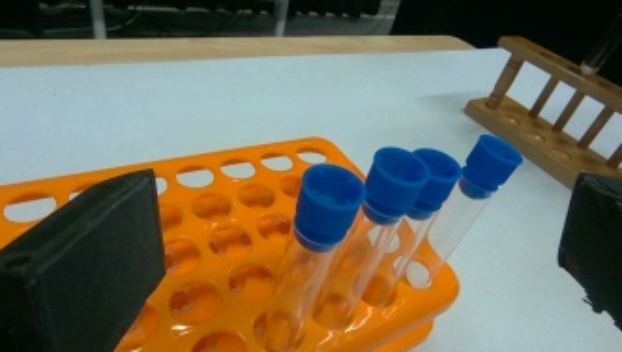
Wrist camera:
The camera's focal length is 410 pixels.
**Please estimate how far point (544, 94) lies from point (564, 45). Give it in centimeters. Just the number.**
78.3

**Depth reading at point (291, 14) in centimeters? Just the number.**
236.0

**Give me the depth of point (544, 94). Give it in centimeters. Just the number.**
41.0

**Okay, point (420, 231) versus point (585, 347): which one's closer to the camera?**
point (420, 231)

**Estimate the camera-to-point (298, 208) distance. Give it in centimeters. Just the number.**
10.1

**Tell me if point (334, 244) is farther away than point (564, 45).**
No

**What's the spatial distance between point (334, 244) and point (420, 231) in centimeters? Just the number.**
4.6

